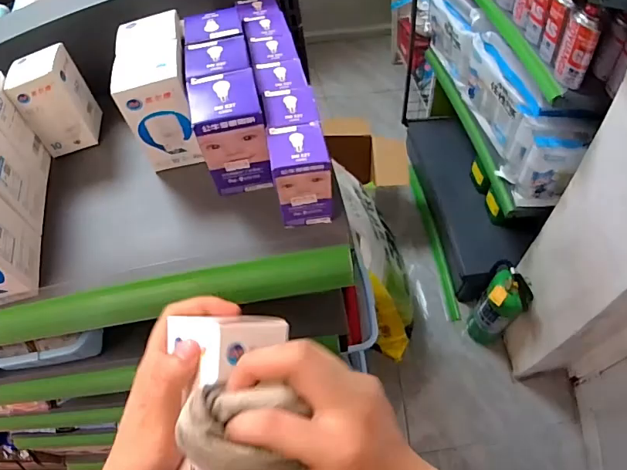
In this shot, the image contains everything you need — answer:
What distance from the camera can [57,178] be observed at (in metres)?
0.49

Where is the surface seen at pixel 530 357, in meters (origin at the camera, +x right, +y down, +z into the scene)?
(0.784, 0.375, 1.518)

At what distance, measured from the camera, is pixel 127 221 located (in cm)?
45.0

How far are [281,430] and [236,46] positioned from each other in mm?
334

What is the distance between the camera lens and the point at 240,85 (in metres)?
0.38

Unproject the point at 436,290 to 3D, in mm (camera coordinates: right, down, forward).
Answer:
(508, 206, 1896)

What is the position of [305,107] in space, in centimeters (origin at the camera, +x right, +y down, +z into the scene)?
(-0.3, -10.7, 39.2)

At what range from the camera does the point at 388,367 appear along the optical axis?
1708mm

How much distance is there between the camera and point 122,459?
0.901 feet

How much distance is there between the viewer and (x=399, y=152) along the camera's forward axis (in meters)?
1.83

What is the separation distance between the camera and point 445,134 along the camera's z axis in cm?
216.7

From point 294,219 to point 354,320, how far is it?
474 millimetres

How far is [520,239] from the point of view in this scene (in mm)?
1709

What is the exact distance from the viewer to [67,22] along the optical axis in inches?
18.14
